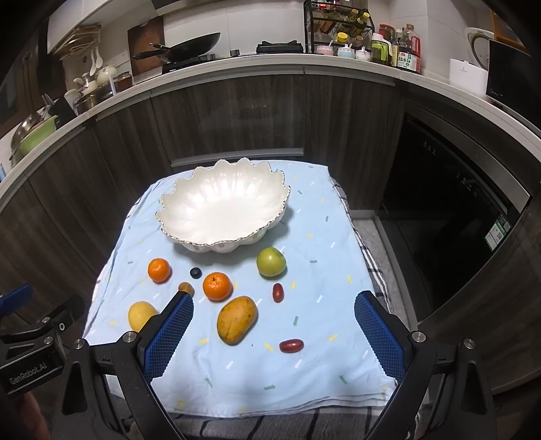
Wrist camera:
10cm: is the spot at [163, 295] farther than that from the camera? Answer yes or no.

yes

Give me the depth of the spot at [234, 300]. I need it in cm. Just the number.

29.2

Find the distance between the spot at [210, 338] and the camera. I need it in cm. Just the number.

27.7

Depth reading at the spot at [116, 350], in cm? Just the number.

5.4

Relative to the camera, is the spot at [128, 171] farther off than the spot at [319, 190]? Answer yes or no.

yes

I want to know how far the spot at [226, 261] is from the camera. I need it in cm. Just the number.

37.8

